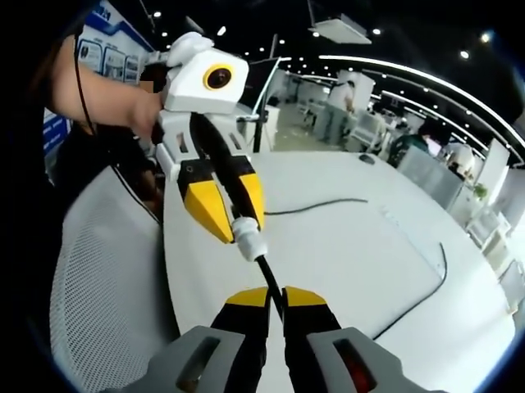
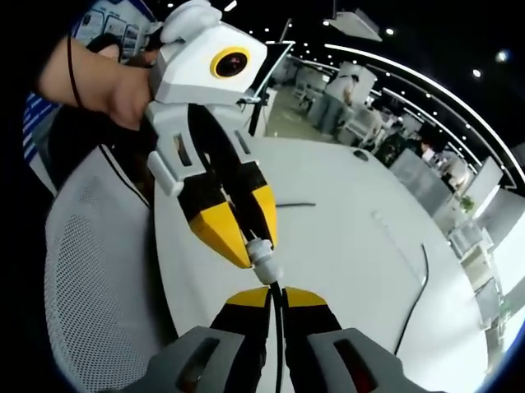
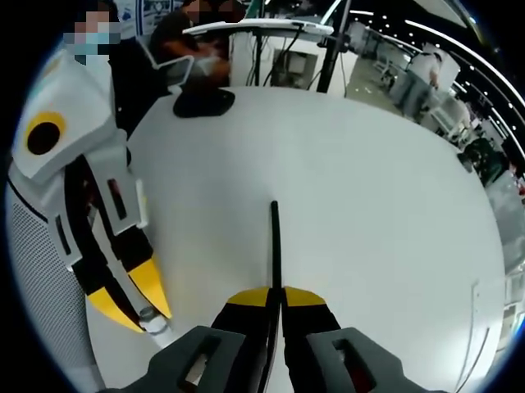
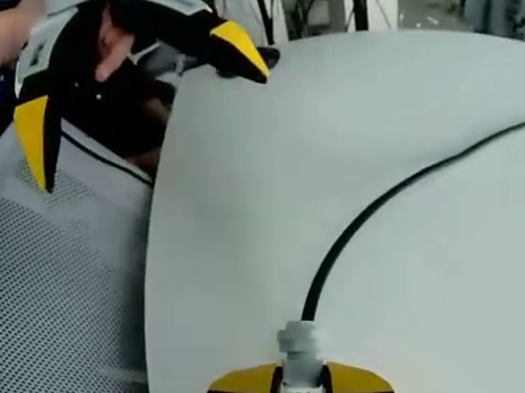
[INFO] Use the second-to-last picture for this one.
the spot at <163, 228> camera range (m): 0.13
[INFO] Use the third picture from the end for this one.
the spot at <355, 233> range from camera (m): 0.40
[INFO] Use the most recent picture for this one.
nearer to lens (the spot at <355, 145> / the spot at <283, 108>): spot at <355, 145>
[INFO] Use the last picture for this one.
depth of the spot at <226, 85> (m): 0.39
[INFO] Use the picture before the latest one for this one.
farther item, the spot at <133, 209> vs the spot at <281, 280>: spot at <281, 280>
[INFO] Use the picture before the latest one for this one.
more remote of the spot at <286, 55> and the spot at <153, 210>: spot at <286, 55>
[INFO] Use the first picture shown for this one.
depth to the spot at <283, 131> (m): 3.64
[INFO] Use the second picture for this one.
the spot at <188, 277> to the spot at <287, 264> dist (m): 0.17
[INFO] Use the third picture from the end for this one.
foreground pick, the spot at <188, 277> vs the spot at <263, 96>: spot at <188, 277>
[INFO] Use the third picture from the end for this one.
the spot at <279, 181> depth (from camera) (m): 0.47
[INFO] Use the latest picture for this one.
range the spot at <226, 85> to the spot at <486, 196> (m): 0.36
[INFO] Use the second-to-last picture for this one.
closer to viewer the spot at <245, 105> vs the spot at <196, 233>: spot at <196, 233>
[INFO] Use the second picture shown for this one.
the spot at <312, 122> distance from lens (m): 3.53
